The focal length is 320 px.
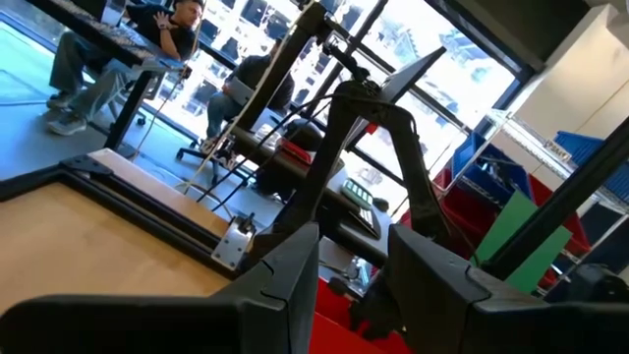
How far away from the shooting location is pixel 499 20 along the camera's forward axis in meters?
2.708

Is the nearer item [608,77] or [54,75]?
[54,75]

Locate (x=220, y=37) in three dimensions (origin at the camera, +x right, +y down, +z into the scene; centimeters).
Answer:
(-89.1, -131.1, 291.6)

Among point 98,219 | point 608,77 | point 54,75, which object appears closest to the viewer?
point 98,219

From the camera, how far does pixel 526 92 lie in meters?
2.801

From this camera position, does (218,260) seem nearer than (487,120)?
Yes

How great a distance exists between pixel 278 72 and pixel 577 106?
295.2 centimetres

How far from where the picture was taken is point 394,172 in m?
3.228

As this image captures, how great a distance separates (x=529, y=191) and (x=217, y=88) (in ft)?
8.872

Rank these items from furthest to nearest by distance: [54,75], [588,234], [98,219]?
[588,234] → [54,75] → [98,219]

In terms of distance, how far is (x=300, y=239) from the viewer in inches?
3.52

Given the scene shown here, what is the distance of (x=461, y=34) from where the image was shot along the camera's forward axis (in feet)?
9.505

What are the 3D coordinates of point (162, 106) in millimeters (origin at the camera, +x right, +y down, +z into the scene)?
(-1451, -690, 2969)

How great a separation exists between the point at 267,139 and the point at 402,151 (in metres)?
0.532

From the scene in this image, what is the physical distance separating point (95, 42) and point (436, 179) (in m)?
2.256

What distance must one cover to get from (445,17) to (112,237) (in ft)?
10.546

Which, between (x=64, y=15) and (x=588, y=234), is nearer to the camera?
(x=64, y=15)

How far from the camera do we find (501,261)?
1.835 ft

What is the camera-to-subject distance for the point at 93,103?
2126 mm

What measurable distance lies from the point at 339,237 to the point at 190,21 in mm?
2067

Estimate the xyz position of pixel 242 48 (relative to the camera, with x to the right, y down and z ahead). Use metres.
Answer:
(-0.697, -1.219, 2.939)

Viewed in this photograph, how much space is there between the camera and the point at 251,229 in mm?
712

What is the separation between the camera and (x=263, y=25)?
2.882 m
